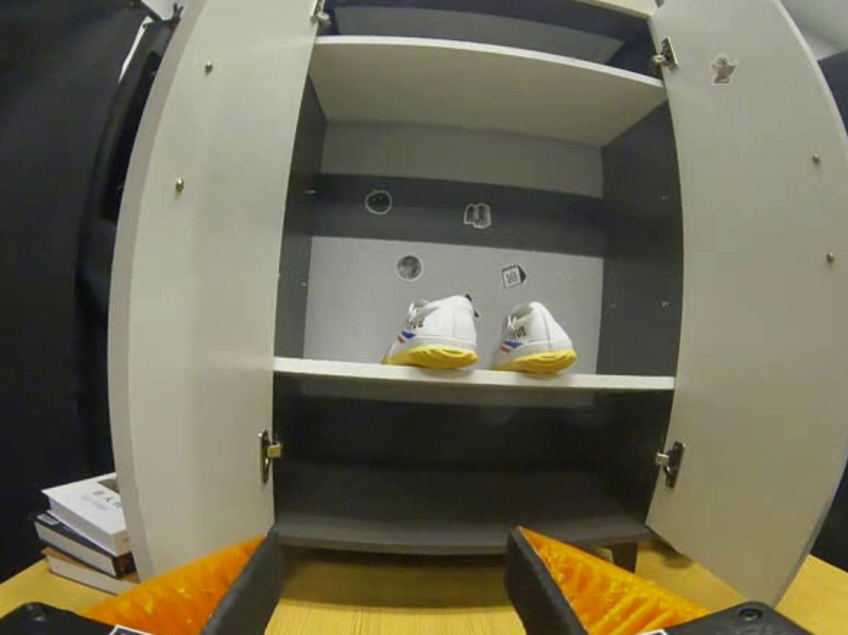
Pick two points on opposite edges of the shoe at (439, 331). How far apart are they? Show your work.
Physical span ≈ 7.5 cm
Edges: (400, 331), (476, 331)
Span in the image = 476 − 400 = 76 px
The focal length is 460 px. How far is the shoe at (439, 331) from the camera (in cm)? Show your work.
Distance from the camera = focal length × physical span ÷ span in the image = 460 × 7.5 ÷ 76 = 45.4 cm
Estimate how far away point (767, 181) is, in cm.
31.1
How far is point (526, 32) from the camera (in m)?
0.545
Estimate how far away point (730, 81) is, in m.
0.321
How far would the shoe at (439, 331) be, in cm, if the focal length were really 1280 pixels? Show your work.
Distance from the camera = focal length × physical span ÷ span in the image = 1280 × 7.5 ÷ 76 = 126.3 cm
